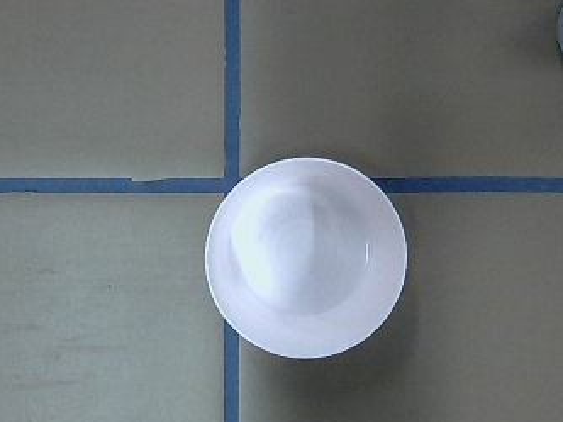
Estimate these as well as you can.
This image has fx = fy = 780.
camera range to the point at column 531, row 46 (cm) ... 50
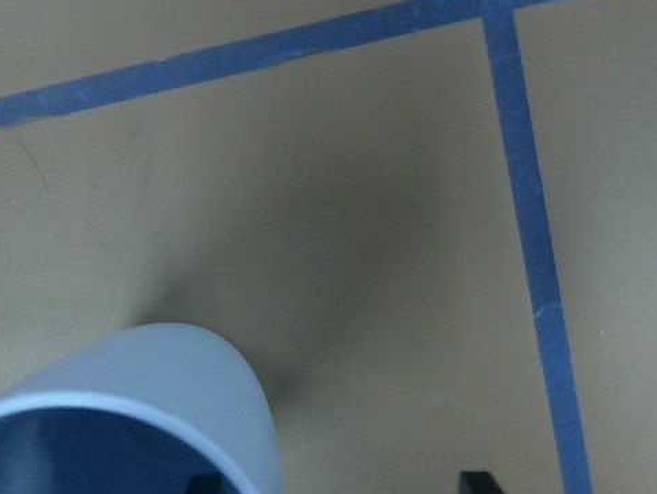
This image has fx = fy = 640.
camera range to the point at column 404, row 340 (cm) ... 21
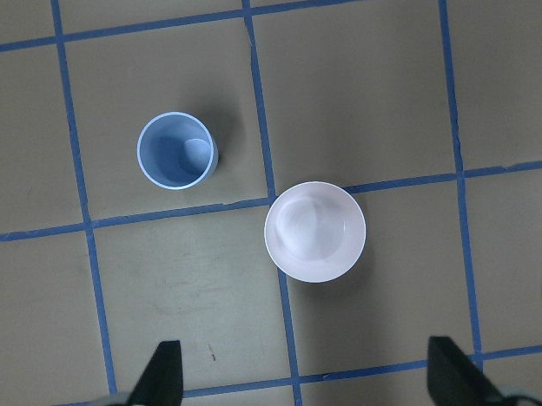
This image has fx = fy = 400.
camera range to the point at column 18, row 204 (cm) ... 52
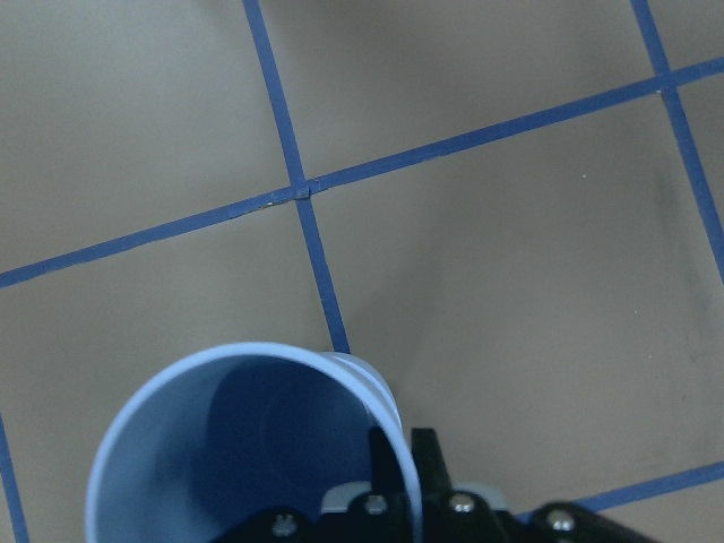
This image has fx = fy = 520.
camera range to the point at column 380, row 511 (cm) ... 11
